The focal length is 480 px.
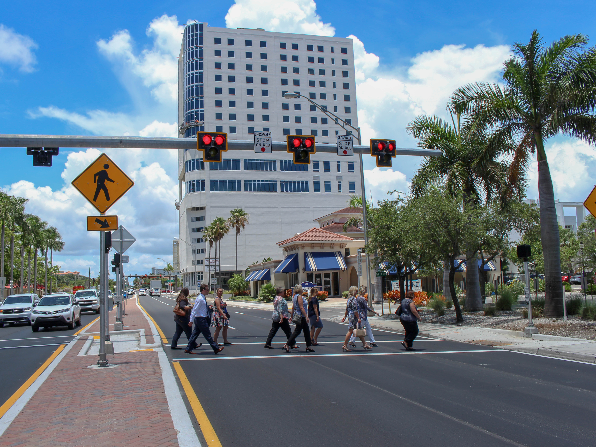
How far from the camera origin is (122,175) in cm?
1000

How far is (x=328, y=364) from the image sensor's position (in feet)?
34.3

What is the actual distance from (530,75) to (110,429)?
1737 cm

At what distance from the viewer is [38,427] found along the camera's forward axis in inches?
217

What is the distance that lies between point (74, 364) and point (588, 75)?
16.7 meters

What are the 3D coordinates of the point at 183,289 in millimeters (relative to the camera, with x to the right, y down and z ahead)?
(-3051, 1749, 12660)

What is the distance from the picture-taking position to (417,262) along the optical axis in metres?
25.4

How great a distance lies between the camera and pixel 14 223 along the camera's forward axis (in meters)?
59.0

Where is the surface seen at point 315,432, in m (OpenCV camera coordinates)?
(0.21, 2.46, 5.64)

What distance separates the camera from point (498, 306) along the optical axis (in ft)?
70.1

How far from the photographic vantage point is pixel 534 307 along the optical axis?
1865 centimetres

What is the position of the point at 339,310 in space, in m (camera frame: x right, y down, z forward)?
(2.75, 5.85, 32.17)

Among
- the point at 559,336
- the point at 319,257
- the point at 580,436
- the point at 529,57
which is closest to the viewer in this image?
the point at 580,436

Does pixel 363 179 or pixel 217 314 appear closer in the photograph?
pixel 217 314

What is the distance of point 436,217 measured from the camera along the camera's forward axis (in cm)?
1798

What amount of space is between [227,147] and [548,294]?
12409mm

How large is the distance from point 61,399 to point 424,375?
20.8 ft

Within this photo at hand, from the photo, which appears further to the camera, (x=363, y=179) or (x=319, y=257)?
(x=319, y=257)

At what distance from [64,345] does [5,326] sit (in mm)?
13557

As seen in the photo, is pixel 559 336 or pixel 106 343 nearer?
pixel 106 343

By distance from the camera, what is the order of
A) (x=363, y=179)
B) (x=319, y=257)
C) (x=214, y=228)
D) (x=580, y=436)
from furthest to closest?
(x=214, y=228)
(x=319, y=257)
(x=363, y=179)
(x=580, y=436)

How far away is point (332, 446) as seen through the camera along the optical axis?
16.9 ft

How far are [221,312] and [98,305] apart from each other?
25.3 m
